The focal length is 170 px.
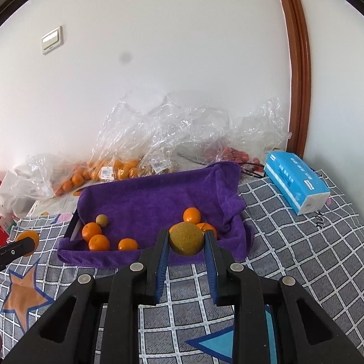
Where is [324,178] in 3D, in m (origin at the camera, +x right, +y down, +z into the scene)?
(0.420, -0.018, 0.382)

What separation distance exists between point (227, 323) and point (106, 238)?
0.237 meters

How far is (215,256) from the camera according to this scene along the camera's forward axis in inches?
3.33

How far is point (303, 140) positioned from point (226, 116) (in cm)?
38.8

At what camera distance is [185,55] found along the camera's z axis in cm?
40.0

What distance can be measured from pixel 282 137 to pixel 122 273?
51.0 centimetres

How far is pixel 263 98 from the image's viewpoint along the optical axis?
1.572 ft

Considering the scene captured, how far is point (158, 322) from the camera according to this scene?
17.0cm

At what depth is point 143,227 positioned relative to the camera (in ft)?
1.035

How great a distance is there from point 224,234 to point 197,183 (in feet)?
0.506

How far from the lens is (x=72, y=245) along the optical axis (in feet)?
0.857

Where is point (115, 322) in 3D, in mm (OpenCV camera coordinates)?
(-24, 48, 42)

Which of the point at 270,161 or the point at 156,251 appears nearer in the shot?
the point at 156,251

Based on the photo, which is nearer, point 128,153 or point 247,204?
point 247,204

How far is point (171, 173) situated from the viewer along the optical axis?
40.2 cm

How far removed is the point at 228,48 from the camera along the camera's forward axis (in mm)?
390

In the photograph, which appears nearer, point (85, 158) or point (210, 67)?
point (210, 67)
